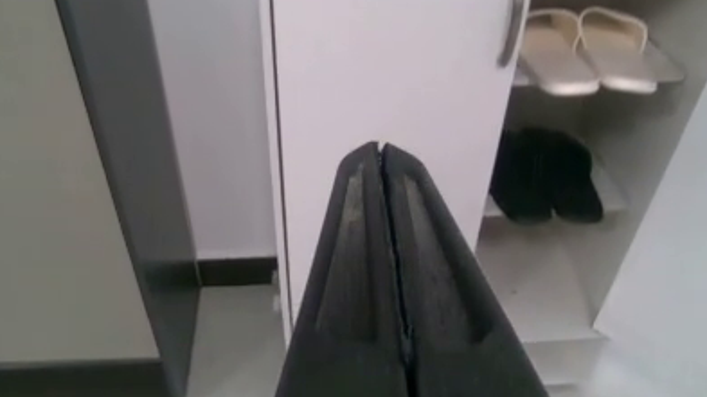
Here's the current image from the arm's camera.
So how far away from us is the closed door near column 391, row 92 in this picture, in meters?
Approximately 0.560 m.

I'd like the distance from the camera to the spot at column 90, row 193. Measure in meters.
Approximately 0.597 m.

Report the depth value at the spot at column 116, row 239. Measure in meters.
Approximately 0.642 m.

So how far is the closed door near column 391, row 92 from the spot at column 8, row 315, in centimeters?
Approximately 53.8 cm.

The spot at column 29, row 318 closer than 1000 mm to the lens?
Yep.

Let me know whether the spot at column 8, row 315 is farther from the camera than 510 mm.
Yep.

